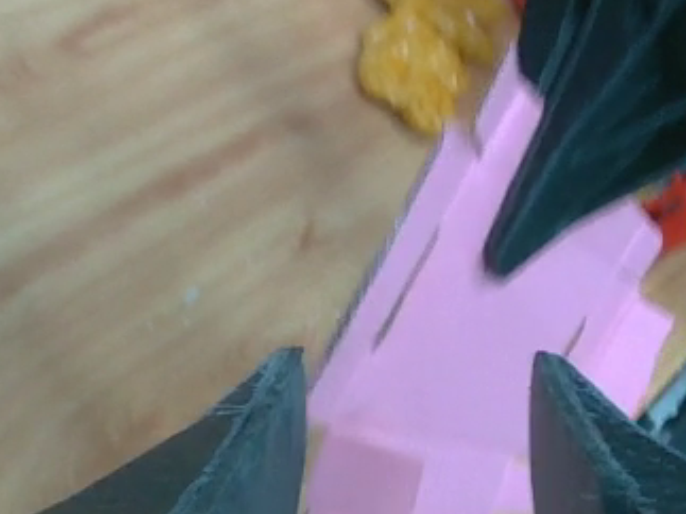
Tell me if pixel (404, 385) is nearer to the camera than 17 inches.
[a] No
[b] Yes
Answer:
b
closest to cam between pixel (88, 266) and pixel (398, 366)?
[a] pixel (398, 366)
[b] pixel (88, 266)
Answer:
a
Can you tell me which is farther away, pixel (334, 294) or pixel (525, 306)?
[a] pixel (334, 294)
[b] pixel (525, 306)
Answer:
a
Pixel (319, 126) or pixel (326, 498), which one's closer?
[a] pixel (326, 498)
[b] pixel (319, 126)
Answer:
a
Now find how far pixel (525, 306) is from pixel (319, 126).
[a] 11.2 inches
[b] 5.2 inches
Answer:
a
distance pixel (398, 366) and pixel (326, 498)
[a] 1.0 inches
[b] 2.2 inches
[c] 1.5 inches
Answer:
c
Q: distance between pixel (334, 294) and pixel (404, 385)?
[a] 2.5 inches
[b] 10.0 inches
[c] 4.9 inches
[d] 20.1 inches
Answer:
b
